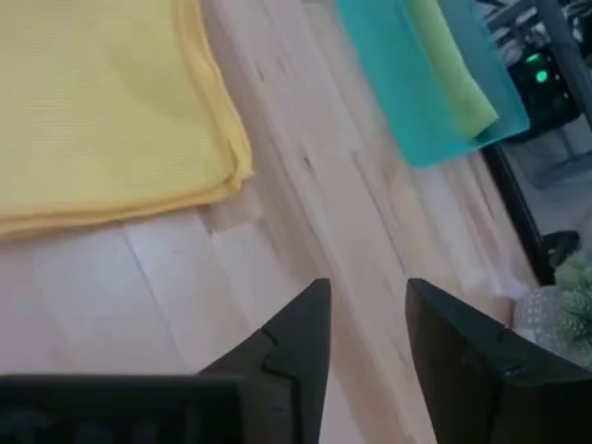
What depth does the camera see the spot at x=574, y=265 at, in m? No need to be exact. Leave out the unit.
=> 0.39
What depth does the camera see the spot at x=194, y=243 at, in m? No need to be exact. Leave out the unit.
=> 0.24
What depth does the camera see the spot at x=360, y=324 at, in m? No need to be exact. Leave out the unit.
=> 0.30
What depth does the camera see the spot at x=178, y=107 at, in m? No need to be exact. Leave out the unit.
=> 0.25
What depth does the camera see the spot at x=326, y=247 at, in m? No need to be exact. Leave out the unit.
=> 0.30
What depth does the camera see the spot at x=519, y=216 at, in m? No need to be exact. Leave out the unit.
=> 0.51
